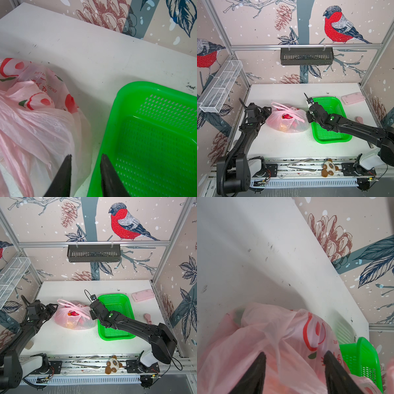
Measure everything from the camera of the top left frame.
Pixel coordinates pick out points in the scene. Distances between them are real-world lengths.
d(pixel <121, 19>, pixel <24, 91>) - 450 mm.
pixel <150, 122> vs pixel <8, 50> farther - Pixel <8, 50>.
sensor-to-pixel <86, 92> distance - 326 mm.
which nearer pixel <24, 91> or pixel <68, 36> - Pixel <24, 91>.
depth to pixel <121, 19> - 444 mm.
